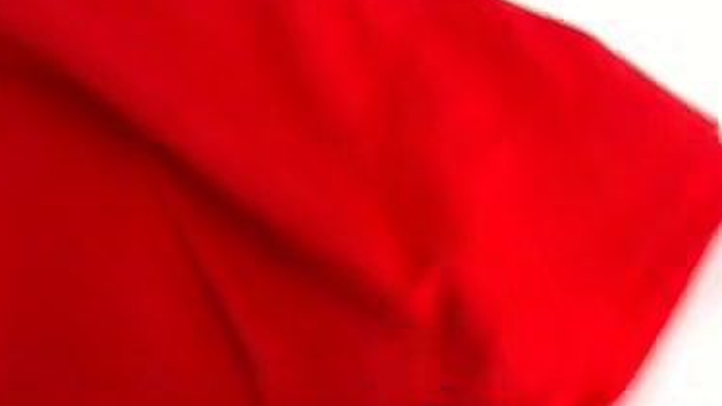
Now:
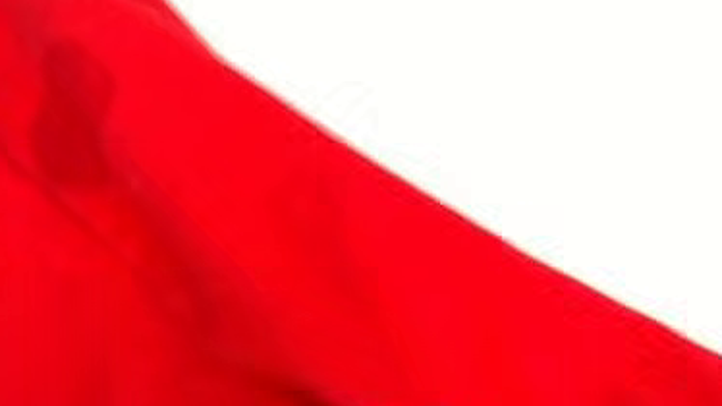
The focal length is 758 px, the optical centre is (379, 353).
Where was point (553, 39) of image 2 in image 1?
out of view
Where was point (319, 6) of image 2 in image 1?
out of view
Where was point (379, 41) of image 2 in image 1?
out of view
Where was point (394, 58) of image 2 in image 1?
out of view
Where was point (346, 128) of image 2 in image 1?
out of view
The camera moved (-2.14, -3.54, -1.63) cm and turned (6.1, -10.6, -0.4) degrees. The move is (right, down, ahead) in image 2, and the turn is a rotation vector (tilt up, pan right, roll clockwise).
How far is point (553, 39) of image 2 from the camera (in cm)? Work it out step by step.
In image 1: out of view, so can't triangulate
Depth ≈ 18.3 cm
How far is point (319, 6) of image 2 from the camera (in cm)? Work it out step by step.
In image 1: out of view, so can't triangulate
Depth ≈ 20.7 cm
